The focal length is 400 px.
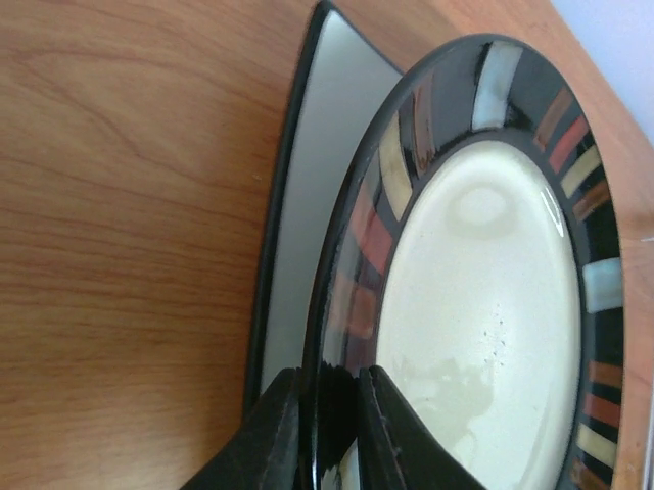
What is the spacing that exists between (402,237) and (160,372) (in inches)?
3.10

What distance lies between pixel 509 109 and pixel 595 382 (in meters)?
0.16

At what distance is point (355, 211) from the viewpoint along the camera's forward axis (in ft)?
0.30

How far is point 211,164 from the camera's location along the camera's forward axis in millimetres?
119

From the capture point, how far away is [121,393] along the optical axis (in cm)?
10.0

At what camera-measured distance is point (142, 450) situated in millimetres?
103

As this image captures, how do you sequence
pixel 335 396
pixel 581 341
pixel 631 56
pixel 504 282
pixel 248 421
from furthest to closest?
pixel 631 56 > pixel 581 341 > pixel 504 282 > pixel 335 396 > pixel 248 421

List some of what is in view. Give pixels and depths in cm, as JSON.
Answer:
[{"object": "square plate", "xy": [318, 204], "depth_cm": 11.9}]

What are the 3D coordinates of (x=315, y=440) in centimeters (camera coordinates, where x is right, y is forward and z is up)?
(-0.2, 8.3, -4.1)

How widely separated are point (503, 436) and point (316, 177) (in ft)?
0.45

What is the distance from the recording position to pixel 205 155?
11.8cm

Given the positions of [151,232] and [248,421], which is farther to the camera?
[151,232]

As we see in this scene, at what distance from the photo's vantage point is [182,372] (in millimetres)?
111

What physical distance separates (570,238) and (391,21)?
0.14m

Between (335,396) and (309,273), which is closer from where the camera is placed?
(335,396)

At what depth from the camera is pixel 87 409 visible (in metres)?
0.10

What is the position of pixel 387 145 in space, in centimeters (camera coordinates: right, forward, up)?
(1.6, 10.1, 2.5)

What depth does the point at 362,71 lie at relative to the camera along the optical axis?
0.13 meters
